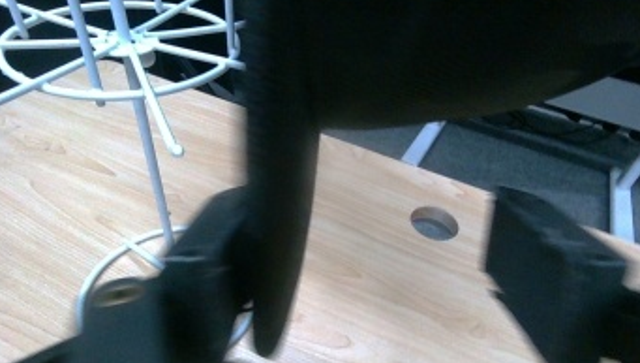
Tell me how far into the scene the spot at pixel (443, 298) sits, measured from the camera.
Answer:
Close to 34.4 cm.
For this photo, is the spot at pixel (365, 241) or the spot at pixel (592, 318) closer to the camera?
Answer:
The spot at pixel (592, 318) is closer.
Find the distance between the spot at pixel (340, 198) and the camera.
Answer:
I'd estimate 43.6 cm.
How far is the spot at pixel (252, 362) from where the picture was taken?
Answer:
Approximately 28.7 cm.
How far is the spot at pixel (592, 318) from the spot at pixel (443, 298)?
Answer:
It's about 29.2 cm.
the spot at pixel (100, 204) vs the spot at pixel (488, 162), which is further away
Answer:
I think the spot at pixel (488, 162).
Checking: how far is the spot at pixel (252, 362) from the spot at pixel (488, 162)?
Answer:
Best guess: 154.0 cm.
